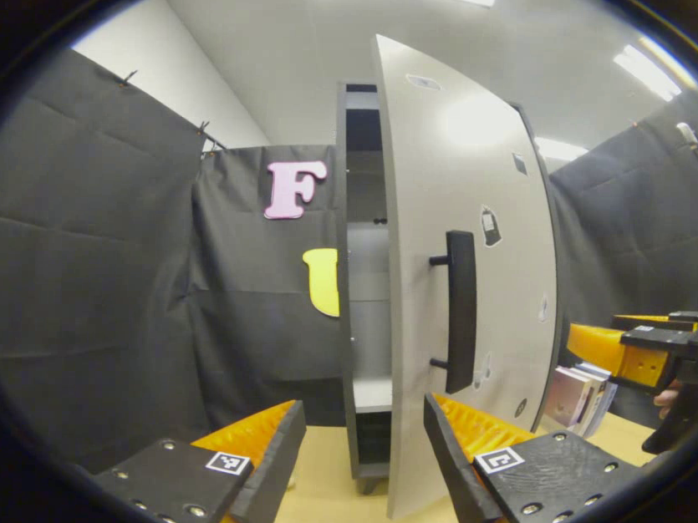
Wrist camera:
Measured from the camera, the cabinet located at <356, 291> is 61 cm away.
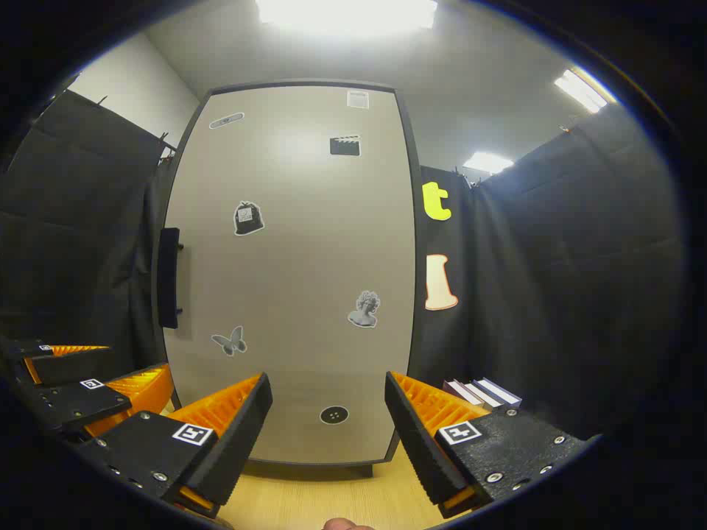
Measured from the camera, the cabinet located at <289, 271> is 30 cm away.
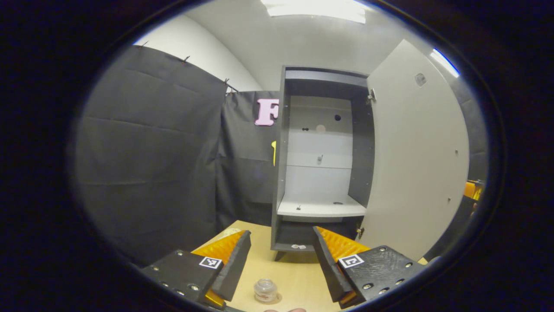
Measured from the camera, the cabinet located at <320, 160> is 67 cm away.
